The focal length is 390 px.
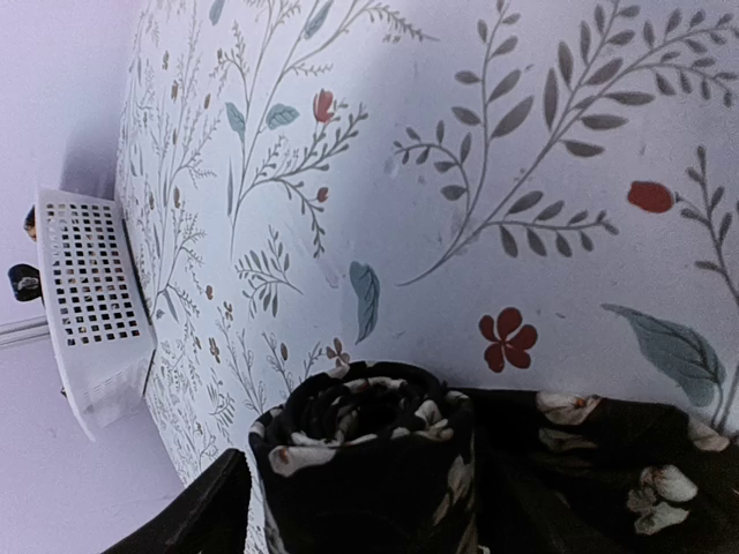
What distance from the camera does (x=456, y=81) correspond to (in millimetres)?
89

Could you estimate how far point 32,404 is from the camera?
1.549 feet

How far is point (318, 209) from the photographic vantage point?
135 mm

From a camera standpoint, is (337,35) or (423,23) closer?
(423,23)

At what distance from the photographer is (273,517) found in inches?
2.50

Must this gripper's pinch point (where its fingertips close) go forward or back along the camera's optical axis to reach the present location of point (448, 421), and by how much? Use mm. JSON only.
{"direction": "back", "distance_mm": 22}

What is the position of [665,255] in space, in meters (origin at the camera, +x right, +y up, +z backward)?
(0.059, 0.003, -0.062)

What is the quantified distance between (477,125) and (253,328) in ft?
0.47

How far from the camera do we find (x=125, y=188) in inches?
15.03

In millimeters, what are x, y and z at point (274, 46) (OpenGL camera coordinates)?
(-37, 91, -139)

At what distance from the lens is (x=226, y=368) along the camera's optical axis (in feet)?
0.74

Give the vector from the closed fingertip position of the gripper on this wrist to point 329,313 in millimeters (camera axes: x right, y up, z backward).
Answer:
(-13, 37, -47)

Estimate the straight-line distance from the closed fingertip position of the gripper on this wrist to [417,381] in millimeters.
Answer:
27

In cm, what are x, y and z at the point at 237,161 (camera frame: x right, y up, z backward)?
(-6.0, 5.2, -17.3)

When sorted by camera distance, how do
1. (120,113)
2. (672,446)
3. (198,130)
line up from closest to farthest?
(672,446), (198,130), (120,113)

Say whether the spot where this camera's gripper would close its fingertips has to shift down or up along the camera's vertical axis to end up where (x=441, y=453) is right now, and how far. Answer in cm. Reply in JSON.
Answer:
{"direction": "up", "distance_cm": 2.0}

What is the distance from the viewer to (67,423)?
0.49 m

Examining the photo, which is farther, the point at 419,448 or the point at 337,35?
the point at 337,35

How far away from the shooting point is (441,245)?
3.99 inches

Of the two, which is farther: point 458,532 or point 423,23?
point 423,23

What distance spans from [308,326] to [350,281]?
0.03 metres

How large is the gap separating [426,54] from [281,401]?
160 mm

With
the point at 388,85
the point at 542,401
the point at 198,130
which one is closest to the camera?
the point at 542,401

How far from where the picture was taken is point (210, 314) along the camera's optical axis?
0.23m

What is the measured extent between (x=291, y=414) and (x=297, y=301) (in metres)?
0.07

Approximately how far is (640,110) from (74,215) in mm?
465
